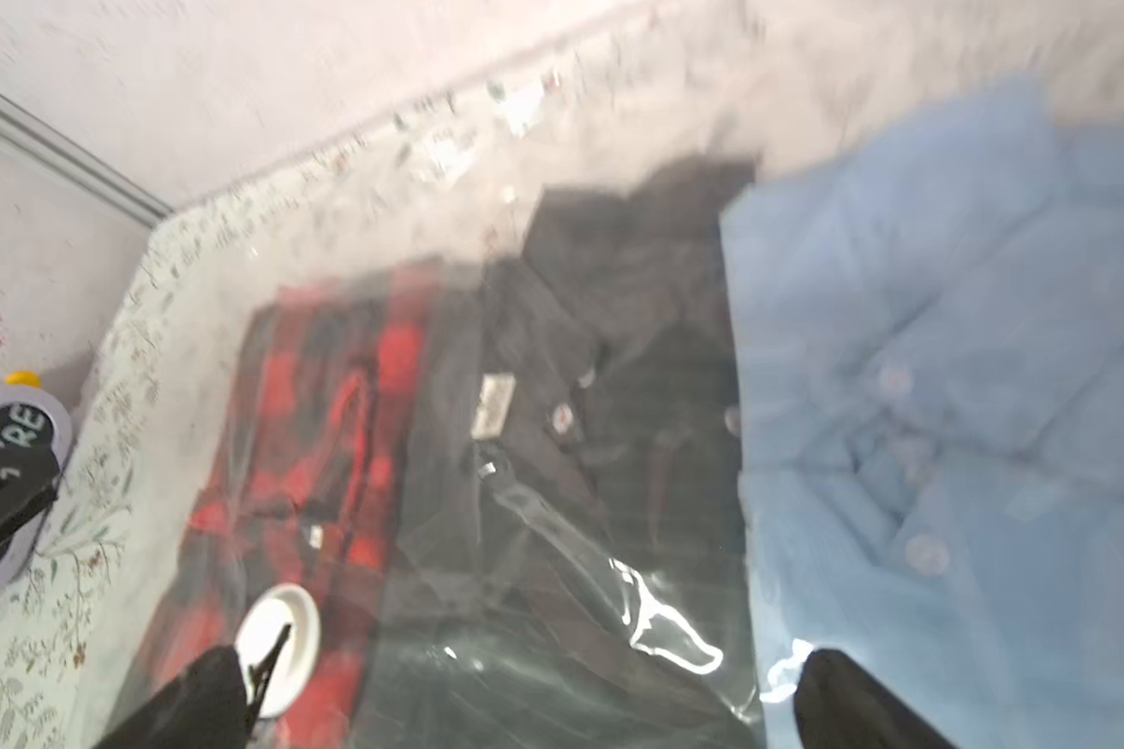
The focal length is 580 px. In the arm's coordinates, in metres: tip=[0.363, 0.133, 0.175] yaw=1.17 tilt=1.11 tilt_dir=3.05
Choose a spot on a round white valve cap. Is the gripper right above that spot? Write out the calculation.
Round white valve cap: pixel (283, 605)
Spot straight below the gripper: (756, 719)
Error right in the picture: about -0.271 m
Error up in the picture: about 0.059 m
Picture right, in the arm's axes = (cos(yaw), sin(yaw)) = (cos(1.17), sin(1.17)) = (0.390, 0.921)
Picture up, in the arm's axes = (-sin(yaw), cos(yaw)) = (-0.921, 0.390)
Move = error right * picture right + error up * picture up = -0.271 * (0.390, 0.921) + 0.059 * (-0.921, 0.390) = (-0.160, -0.227) m
Goal = tip + move = (0.363, 0.133) + (-0.160, -0.227) = (0.203, -0.094) m
Distance to move = sqrt((-0.160)^2 + (-0.227)^2) = 0.278 m
Lined up (within 0.02 m)? 0.278 >= 0.02, so no
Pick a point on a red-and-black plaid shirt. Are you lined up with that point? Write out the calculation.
Red-and-black plaid shirt: pixel (301, 498)
Spot straight below the gripper: (756, 719)
Error right in the picture: about -0.278 m
Error up in the picture: about 0.125 m
Picture right, in the arm's axes = (cos(yaw), sin(yaw)) = (cos(1.17), sin(1.17)) = (0.390, 0.921)
Picture up, in the arm's axes = (-sin(yaw), cos(yaw)) = (-0.921, 0.390)
Move = error right * picture right + error up * picture up = -0.278 * (0.390, 0.921) + 0.125 * (-0.921, 0.390) = (-0.224, -0.207) m
Goal = tip + move = (0.363, 0.133) + (-0.224, -0.207) = (0.139, -0.074) m
Distance to move = sqrt((-0.224)^2 + (-0.207)^2) = 0.305 m
Lined up (within 0.02 m)? 0.305 >= 0.02, so no
